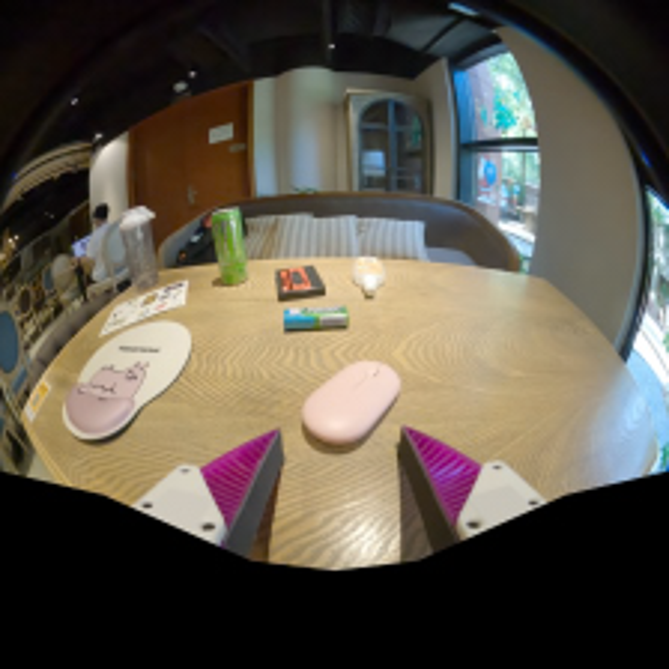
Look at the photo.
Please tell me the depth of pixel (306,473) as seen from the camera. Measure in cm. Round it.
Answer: 18 cm
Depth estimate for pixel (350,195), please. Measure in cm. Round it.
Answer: 136 cm
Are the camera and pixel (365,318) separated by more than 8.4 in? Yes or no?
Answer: Yes
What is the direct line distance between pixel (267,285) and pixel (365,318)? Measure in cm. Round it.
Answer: 22 cm
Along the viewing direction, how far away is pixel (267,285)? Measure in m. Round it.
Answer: 0.48 m
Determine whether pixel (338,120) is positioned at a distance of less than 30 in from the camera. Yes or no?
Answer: No
